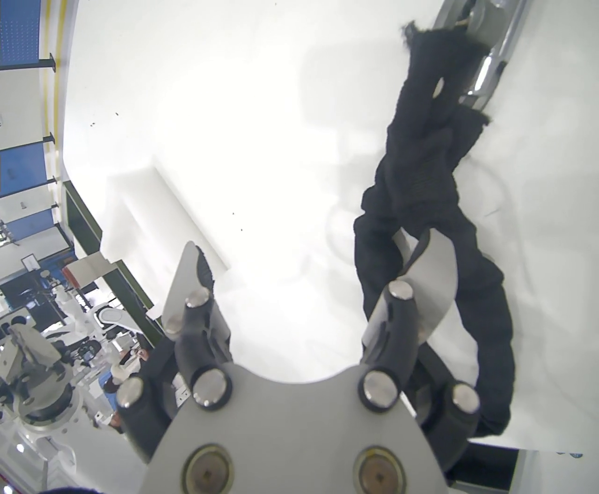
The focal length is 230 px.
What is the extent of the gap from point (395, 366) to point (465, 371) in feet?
0.533

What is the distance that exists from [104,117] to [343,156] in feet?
1.085

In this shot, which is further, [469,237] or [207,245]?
[207,245]

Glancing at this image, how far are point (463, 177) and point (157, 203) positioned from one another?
28.2 centimetres

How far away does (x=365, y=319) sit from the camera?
199mm

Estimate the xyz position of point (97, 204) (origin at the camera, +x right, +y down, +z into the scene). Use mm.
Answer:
(-415, -70, 439)

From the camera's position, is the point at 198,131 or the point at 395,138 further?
the point at 198,131

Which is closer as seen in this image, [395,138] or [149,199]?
[395,138]

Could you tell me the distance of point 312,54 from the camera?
12.5 cm

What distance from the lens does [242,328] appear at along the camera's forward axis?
0.338 metres

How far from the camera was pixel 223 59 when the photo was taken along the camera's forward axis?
0.505 feet

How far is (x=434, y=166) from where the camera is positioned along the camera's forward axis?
99 millimetres

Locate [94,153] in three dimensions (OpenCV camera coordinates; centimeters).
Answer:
(-32.7, -13.6, 33.8)

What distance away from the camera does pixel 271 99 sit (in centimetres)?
15.0

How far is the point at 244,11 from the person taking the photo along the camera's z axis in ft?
0.431

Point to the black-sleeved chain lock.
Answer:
(421, 187)

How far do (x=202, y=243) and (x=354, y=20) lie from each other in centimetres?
24.5

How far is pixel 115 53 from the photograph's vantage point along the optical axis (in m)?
0.209
